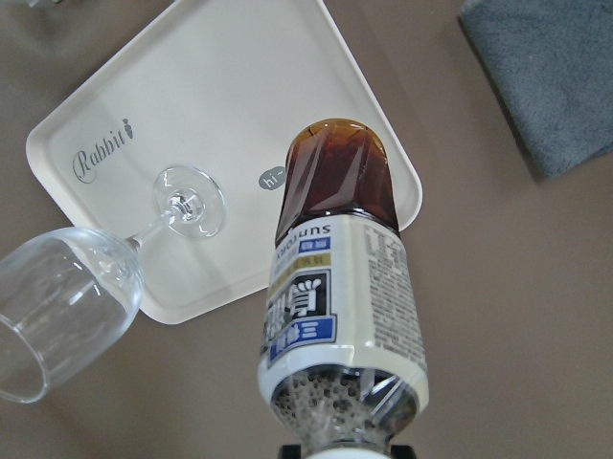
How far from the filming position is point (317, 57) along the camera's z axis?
306 millimetres

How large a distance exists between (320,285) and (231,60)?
8.87 inches

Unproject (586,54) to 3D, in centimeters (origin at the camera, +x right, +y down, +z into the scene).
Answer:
(16.1, -10.1, 25.4)

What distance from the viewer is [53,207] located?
1.436 ft

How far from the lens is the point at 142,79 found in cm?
34.9

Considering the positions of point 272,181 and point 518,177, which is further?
point 272,181

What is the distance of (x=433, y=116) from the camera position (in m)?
0.30

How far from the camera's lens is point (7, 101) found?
396mm

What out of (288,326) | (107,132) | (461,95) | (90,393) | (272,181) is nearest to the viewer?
(288,326)

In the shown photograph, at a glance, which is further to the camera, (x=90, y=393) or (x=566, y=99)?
(x=90, y=393)

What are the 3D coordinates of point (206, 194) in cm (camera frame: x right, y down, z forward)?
(-8.6, -2.9, 37.8)

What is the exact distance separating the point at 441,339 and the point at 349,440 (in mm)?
272

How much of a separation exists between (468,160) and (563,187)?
65 millimetres

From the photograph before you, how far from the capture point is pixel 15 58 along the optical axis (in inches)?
14.71

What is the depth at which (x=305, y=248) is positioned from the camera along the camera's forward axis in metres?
0.18

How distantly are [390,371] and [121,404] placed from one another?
0.52 meters

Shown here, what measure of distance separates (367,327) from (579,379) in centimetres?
30.8

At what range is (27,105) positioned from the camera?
1.286 ft

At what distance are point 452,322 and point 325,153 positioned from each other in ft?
0.74

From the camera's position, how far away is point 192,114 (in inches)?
13.78

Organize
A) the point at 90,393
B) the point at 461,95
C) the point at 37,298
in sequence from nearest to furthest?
the point at 37,298 → the point at 461,95 → the point at 90,393

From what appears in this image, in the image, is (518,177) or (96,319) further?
(518,177)

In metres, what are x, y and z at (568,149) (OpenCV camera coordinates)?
(0.160, -0.048, 0.271)
